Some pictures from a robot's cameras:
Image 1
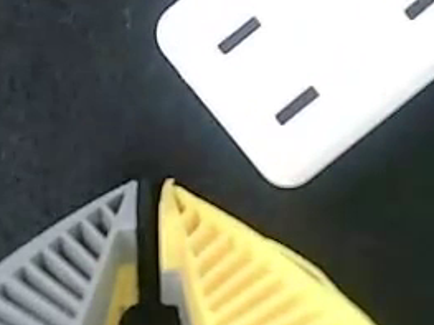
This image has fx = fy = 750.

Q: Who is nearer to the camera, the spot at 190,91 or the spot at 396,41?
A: the spot at 396,41
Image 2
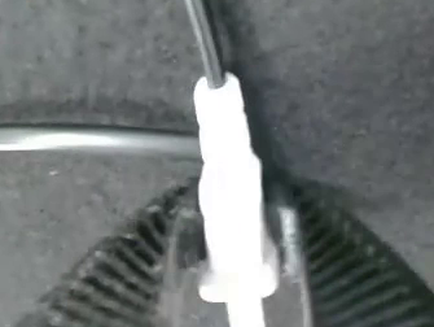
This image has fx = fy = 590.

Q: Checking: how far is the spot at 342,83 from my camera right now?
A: 0.101 m
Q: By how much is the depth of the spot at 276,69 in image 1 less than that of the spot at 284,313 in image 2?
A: 0.049 m
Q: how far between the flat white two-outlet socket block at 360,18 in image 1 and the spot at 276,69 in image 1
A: 0.013 m
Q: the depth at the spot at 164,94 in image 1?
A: 0.119 m
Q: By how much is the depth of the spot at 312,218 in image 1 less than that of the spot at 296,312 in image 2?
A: 0.024 m
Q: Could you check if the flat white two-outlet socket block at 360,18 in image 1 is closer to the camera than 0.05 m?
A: no
